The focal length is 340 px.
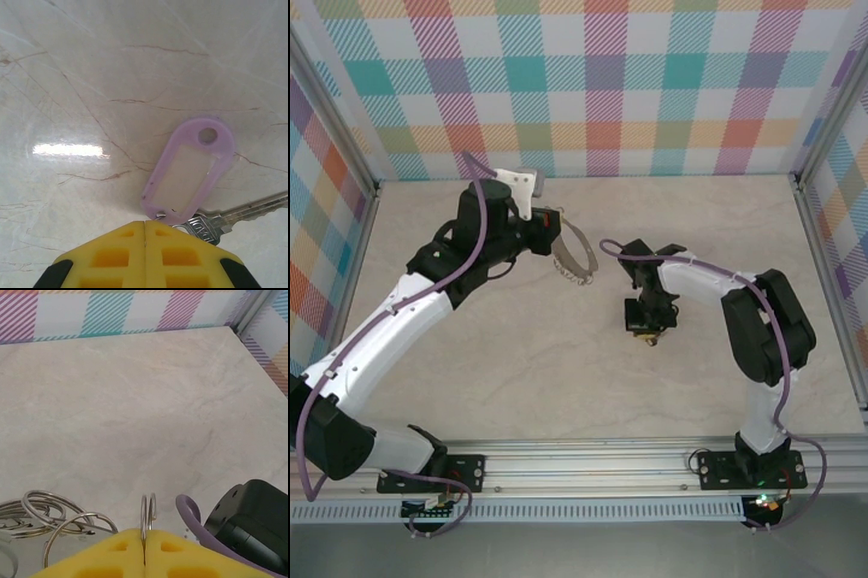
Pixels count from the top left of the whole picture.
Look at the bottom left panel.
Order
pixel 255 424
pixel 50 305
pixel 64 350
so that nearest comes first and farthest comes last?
pixel 50 305 → pixel 64 350 → pixel 255 424

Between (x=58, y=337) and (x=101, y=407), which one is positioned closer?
(x=101, y=407)

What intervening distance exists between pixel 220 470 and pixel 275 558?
0.309 meters

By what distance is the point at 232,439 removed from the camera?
58.4cm

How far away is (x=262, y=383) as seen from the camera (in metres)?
0.711

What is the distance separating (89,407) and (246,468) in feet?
0.897

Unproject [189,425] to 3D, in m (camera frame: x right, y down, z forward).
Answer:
(0.077, -0.014, 0.567)

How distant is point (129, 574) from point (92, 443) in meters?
0.418

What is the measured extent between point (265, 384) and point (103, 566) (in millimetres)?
707

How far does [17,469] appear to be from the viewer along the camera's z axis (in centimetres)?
42.1

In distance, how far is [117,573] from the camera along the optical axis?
0.072 metres

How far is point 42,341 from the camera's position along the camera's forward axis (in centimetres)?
56.0

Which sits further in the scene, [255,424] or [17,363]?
[255,424]

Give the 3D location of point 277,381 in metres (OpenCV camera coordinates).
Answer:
(0.321, -0.127, 0.806)

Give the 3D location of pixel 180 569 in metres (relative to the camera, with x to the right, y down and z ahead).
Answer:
(0.008, 0.029, 0.073)

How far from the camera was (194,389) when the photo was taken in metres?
0.623

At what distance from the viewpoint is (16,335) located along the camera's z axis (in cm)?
54.5

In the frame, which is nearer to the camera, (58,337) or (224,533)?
(224,533)

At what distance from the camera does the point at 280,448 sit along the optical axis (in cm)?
61.7

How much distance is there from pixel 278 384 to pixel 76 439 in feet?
1.807

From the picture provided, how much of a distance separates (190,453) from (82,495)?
0.188 m

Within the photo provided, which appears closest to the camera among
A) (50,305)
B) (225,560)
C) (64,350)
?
(225,560)

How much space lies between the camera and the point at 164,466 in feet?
1.647
